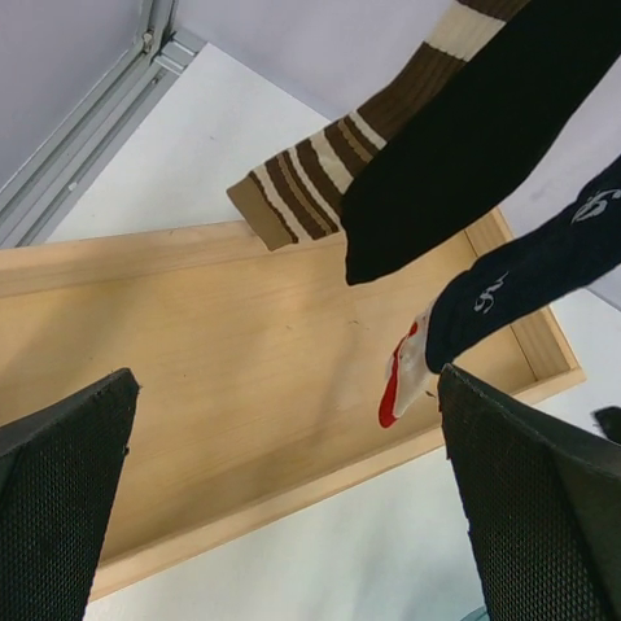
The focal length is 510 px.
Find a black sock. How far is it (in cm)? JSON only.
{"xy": [460, 156], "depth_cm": 26.7}
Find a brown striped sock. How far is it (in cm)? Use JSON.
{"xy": [288, 197], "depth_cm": 39.1}
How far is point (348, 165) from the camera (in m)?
0.341
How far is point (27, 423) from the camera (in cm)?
10.1
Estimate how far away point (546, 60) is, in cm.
22.1
